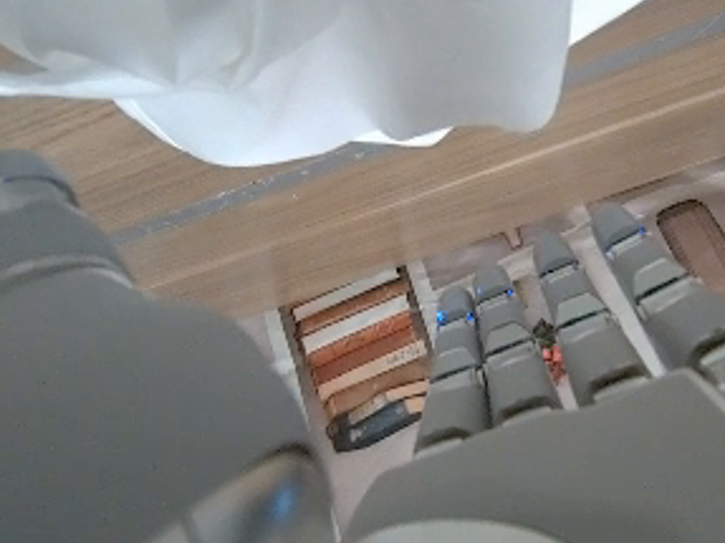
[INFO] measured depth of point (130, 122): 0.29 m
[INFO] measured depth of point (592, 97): 0.36 m
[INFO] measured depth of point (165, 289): 0.51 m
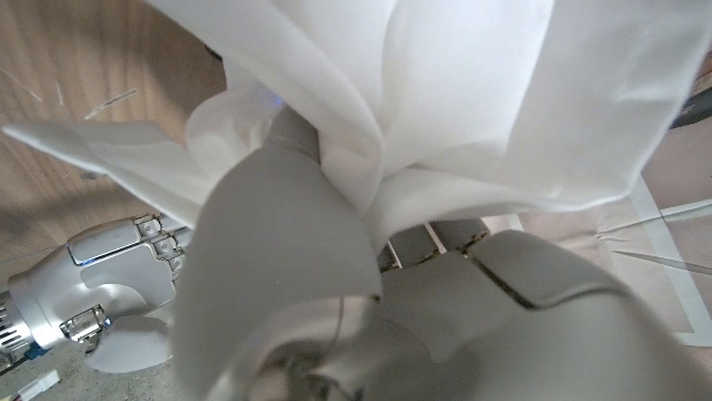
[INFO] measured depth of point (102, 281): 0.22 m
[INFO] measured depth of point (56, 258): 0.21 m
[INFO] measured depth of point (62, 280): 0.20 m
